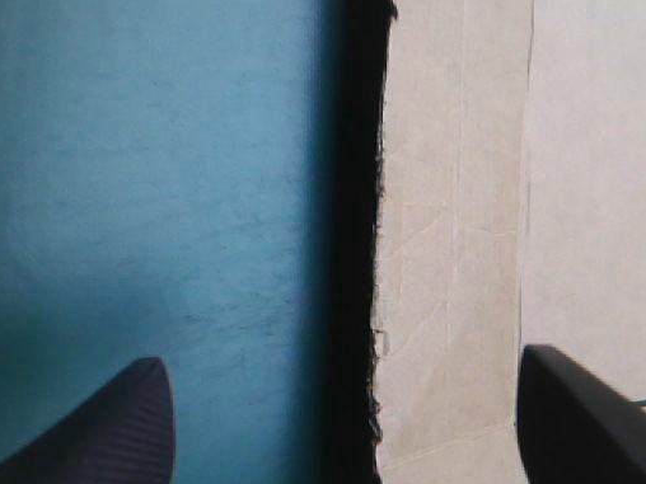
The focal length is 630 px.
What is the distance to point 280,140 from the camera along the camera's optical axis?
0.679 ft

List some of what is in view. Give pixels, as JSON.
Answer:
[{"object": "cover", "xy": [450, 238]}, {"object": "board", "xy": [571, 187]}]

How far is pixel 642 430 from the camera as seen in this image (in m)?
0.085

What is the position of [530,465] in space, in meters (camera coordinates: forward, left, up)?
(0.113, -0.037, -0.040)

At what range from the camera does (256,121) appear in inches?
7.96

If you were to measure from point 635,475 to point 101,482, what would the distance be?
0.070 metres

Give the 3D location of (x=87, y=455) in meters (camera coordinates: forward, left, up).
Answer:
(0.085, 0.031, -0.028)

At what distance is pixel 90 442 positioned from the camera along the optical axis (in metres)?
0.087

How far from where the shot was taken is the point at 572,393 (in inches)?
3.77

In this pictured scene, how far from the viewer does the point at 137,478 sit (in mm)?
103

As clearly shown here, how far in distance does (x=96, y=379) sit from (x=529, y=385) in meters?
0.121

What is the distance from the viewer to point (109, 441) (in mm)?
92

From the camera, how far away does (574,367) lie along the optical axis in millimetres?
105
